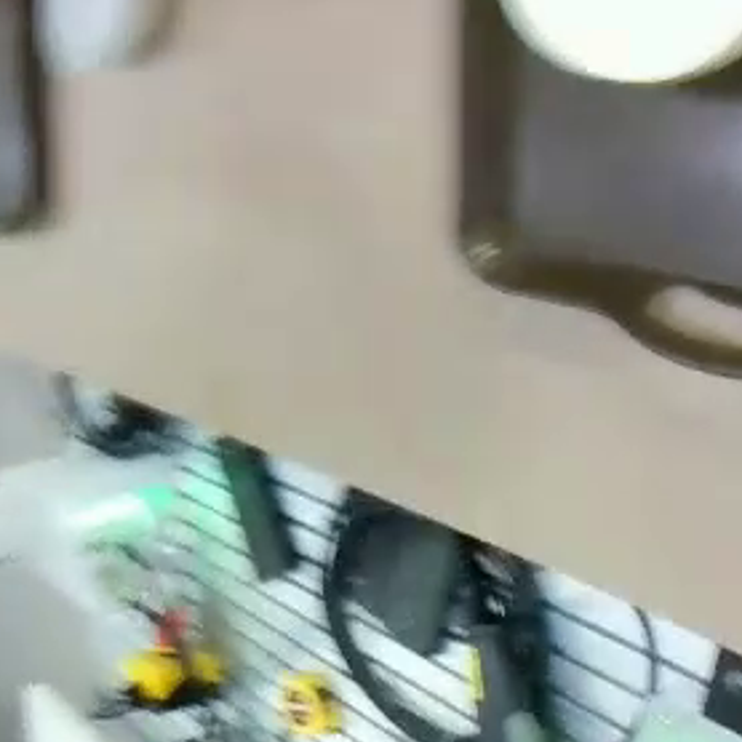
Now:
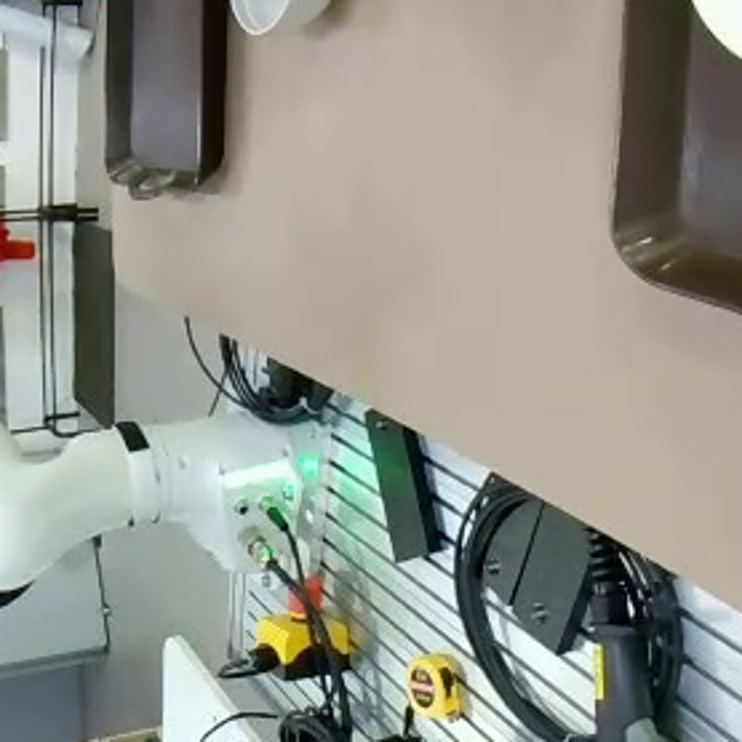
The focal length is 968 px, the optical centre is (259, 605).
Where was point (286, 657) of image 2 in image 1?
[162, 692]
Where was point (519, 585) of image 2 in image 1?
[383, 596]
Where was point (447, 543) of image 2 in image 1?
[305, 562]
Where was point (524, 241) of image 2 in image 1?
[365, 258]
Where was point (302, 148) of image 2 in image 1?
[134, 182]
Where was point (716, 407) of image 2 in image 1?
[570, 403]
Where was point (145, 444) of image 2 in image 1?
out of view
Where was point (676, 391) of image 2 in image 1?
[529, 391]
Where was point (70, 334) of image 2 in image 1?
out of view
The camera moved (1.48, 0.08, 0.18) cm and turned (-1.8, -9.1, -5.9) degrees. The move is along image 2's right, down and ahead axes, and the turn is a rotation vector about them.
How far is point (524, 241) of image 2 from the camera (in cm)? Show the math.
Match in image 1: (365, 258)
Lens distortion: too large to triangulate
Depth by eye ≈ 48.4 cm
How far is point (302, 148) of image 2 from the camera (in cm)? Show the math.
Match in image 1: (134, 182)
Lens distortion: too large to triangulate
Depth by eye ≈ 67.7 cm
